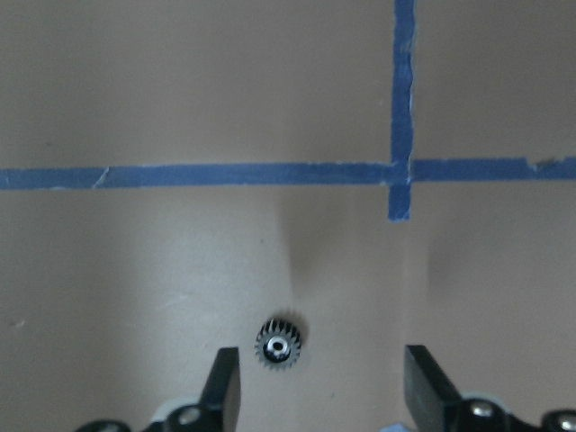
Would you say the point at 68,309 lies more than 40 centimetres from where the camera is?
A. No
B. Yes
A
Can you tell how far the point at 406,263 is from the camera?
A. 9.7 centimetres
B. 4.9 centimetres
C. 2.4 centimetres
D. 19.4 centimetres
D
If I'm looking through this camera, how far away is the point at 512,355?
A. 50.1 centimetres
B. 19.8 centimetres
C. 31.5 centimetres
B
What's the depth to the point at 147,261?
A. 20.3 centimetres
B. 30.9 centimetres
A
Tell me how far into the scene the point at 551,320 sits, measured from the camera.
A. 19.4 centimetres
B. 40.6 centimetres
A
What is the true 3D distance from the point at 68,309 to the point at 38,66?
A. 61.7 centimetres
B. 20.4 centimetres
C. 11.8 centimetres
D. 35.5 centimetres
C
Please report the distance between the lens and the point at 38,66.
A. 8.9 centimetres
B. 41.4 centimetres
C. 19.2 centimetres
C
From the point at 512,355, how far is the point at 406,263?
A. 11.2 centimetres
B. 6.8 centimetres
B
